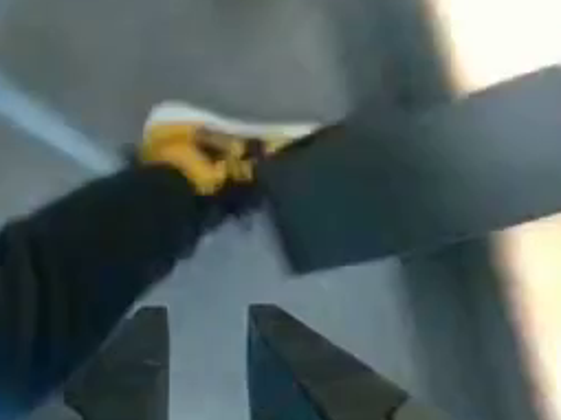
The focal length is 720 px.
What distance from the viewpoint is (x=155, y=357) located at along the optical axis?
0.084 meters

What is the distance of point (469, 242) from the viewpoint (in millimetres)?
137

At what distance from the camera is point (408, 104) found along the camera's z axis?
13.5cm

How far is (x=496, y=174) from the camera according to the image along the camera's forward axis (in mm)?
128

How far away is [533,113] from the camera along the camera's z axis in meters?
0.126

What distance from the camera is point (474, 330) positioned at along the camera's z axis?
0.142 metres

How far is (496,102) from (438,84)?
0.010 metres

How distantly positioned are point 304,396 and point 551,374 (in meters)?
0.078

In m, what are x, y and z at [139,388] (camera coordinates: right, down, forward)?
(-0.015, 0.019, 0.075)

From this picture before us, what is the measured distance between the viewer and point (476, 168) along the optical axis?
0.420 ft

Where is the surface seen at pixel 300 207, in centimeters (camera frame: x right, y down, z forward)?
(0.3, 0.0, 13.7)

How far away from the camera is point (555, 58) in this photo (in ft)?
0.421

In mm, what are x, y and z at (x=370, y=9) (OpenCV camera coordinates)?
(15, -36, 133)

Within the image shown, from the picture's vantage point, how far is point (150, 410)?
0.240 ft
